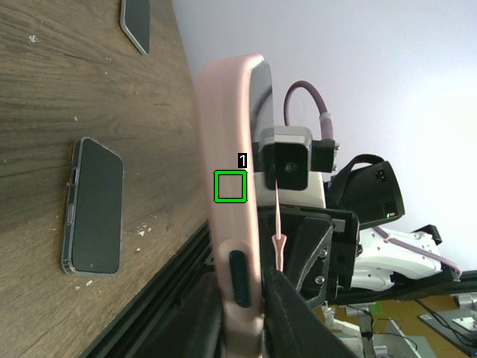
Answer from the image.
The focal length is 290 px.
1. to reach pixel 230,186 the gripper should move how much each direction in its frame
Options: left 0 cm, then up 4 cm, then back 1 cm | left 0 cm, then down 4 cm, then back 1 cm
left 0 cm, then up 4 cm, then back 1 cm
